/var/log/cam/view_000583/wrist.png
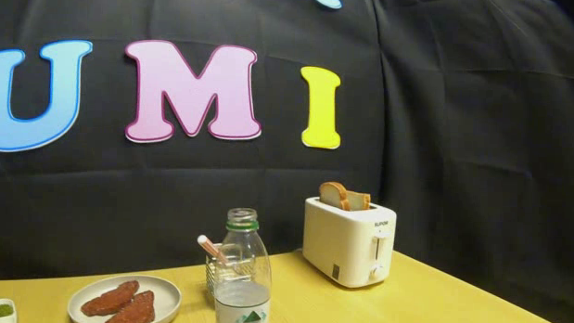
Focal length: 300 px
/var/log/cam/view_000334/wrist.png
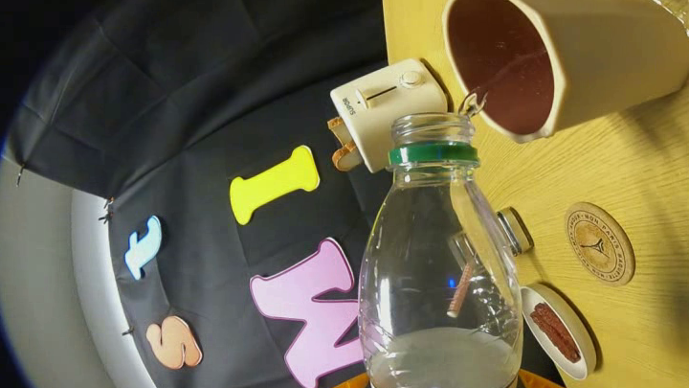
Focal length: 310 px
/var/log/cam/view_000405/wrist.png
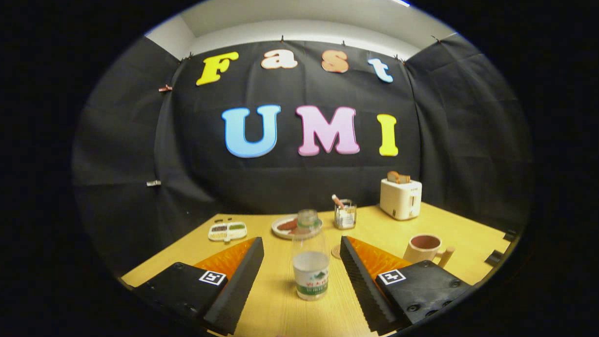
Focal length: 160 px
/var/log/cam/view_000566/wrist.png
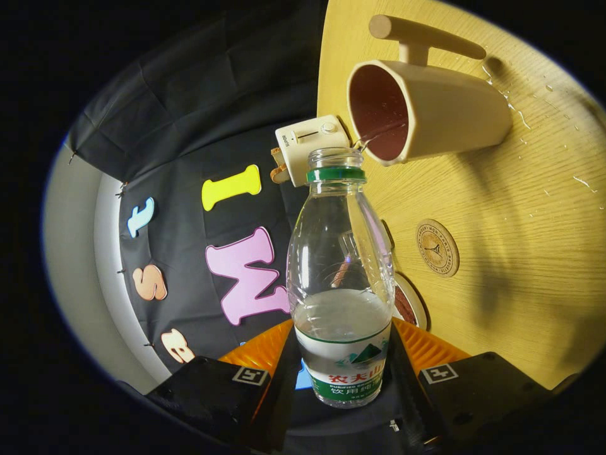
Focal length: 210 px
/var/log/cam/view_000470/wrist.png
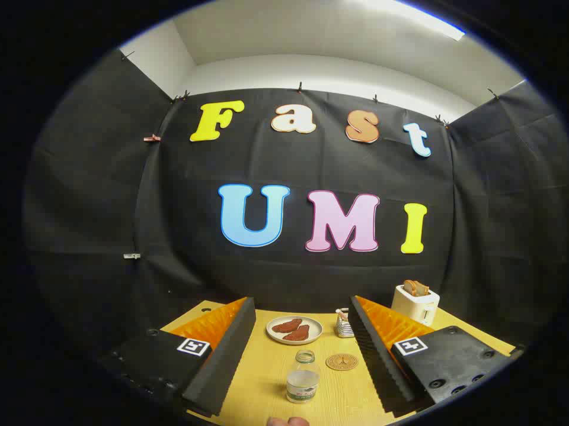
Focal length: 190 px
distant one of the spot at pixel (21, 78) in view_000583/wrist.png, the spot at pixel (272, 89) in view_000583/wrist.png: The spot at pixel (272, 89) in view_000583/wrist.png.
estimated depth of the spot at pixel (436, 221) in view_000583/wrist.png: 102.3 centimeters.
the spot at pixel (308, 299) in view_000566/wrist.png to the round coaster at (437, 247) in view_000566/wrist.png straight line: 24.5 centimeters.
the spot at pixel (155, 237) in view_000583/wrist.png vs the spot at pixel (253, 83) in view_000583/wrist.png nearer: The spot at pixel (155, 237) in view_000583/wrist.png.
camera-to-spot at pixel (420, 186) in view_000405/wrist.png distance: 51.2 centimeters.
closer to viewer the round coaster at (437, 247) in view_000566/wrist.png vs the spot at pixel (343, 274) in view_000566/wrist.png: The spot at pixel (343, 274) in view_000566/wrist.png.
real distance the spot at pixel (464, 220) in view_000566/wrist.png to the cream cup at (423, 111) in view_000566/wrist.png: 18.4 centimeters.
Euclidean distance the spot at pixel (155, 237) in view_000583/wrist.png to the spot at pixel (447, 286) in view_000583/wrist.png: 68.4 centimeters.
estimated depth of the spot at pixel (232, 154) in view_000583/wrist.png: 76.4 centimeters.
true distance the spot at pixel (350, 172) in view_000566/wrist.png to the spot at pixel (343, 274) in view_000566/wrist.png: 5.9 centimeters.
